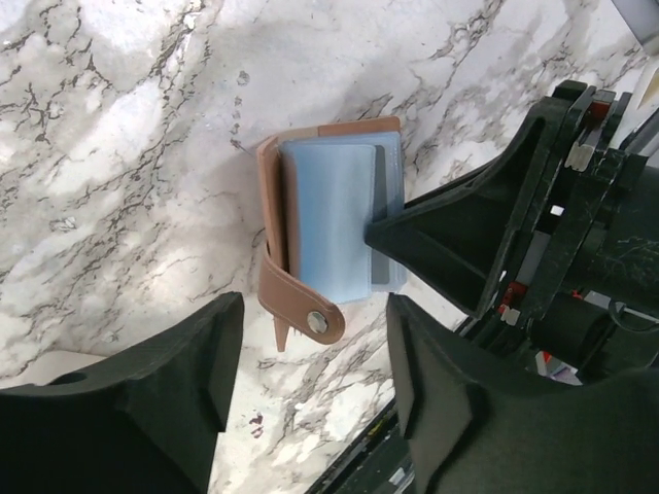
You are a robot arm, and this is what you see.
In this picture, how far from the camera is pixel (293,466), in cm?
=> 32.5 centimetres.
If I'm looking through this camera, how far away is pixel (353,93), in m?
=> 0.258 metres.
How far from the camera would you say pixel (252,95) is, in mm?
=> 230 millimetres.
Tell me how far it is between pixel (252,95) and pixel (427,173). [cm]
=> 14.1 centimetres.
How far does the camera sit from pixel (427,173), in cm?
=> 30.3 centimetres.
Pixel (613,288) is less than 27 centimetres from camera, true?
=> Yes.
